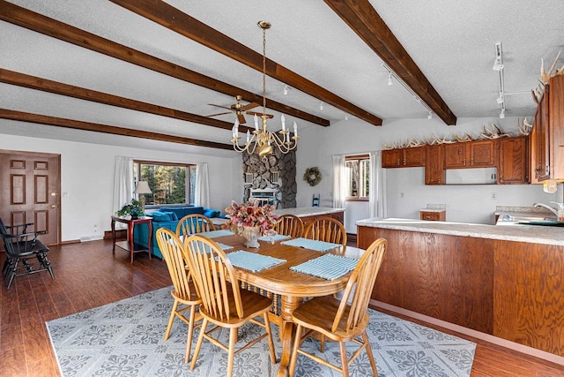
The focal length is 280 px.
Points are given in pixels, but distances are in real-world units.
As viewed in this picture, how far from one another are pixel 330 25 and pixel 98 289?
3.89 metres

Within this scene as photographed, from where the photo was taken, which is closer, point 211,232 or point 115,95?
point 211,232

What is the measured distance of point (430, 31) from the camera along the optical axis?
2289mm

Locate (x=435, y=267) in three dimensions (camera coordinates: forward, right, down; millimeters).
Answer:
(2557, 1405, 725)

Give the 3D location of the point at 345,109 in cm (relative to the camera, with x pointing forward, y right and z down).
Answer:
(493, 111, -138)

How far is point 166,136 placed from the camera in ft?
21.6

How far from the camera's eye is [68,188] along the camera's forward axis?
19.7 ft

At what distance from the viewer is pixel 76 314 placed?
8.95ft

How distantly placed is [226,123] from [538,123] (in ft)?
17.1

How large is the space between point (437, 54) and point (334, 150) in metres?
4.43

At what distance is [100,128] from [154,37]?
3.48 meters

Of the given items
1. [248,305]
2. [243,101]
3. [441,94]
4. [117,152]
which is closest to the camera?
[248,305]

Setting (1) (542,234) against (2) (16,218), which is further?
(2) (16,218)

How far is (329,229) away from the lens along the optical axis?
286 cm

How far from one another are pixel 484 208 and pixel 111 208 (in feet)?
25.9

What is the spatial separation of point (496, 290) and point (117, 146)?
741 centimetres

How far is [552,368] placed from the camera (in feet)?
6.42

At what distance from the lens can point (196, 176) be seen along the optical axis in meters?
8.30

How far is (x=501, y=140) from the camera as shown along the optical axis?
181 inches

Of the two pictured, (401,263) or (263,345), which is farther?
(401,263)

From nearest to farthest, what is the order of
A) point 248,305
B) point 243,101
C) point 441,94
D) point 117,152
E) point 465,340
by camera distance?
1. point 248,305
2. point 465,340
3. point 441,94
4. point 243,101
5. point 117,152

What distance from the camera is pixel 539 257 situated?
206 cm

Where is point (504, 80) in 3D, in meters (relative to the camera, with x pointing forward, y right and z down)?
(3.11, 2.47, -1.19)
